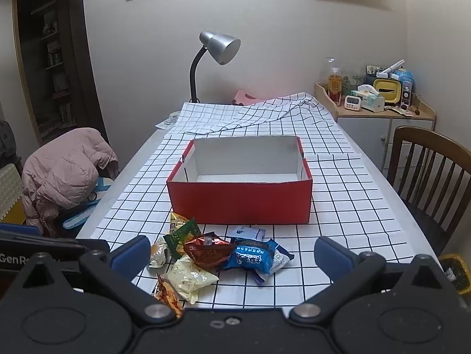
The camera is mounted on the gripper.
depth check: the blue packet seen at (251, 255) vs the grey desk lamp, which is farther
=> grey desk lamp
I'm about to grab the shiny red-brown packet seen at (207, 250). How wide is it? Measure in cm.
=> 6.4
Determine the distance from the grey desk lamp seen at (222, 47) to the red box seen at (256, 164). Measure in cm.
=> 56.6
